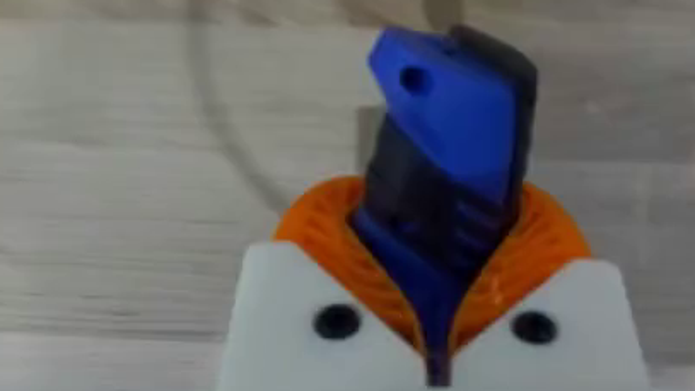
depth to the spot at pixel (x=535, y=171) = 228 mm
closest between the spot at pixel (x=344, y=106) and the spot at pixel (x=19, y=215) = the spot at pixel (x=344, y=106)
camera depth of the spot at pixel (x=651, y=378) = 262 mm
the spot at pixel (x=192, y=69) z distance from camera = 228 mm
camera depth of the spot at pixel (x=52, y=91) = 240 mm
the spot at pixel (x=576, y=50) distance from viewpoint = 205 mm
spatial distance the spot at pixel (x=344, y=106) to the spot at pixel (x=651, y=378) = 177 mm
